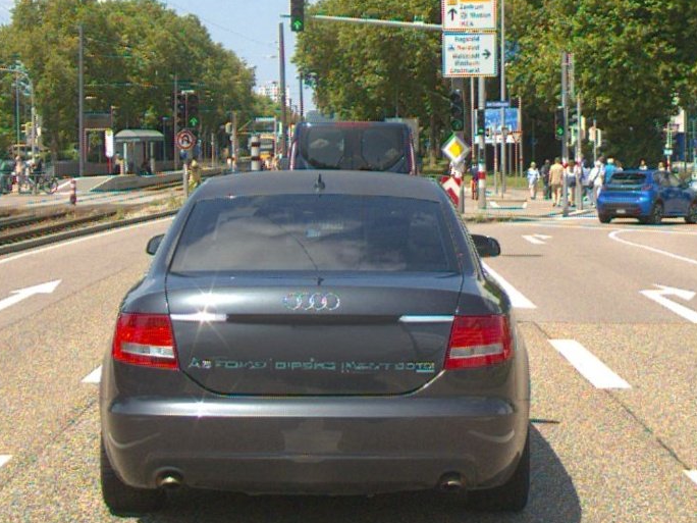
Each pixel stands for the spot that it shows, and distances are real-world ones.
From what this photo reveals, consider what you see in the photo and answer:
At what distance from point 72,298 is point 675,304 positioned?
656cm

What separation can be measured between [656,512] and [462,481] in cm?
123

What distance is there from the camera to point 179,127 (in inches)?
2096

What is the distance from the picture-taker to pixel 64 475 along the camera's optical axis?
801cm

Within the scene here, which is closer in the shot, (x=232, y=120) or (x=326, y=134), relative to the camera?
(x=326, y=134)

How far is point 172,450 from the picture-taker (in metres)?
6.26

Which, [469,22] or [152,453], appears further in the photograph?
[469,22]

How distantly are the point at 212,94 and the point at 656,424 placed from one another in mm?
44492

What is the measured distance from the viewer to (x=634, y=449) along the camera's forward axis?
8.72 m

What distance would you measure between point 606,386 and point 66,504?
487cm

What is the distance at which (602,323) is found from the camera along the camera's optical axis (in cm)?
1549

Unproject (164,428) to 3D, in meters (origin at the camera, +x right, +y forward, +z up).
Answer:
(-0.68, 6.18, -0.59)

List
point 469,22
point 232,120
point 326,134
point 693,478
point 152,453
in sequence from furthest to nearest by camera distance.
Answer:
1. point 232,120
2. point 469,22
3. point 326,134
4. point 693,478
5. point 152,453

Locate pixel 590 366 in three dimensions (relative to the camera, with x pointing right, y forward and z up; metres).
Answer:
(1.79, 12.21, -0.74)

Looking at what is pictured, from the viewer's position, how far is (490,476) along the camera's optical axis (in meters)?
6.44

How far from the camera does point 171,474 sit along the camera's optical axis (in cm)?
632

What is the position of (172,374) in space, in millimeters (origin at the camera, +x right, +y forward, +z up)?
(-665, 6271, -406)

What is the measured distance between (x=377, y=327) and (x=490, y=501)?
0.83 metres

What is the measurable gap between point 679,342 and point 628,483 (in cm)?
647

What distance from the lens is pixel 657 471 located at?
8.14 meters

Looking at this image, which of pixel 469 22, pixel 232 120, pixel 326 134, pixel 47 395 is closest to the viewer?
pixel 47 395

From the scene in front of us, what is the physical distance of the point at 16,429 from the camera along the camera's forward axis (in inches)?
363
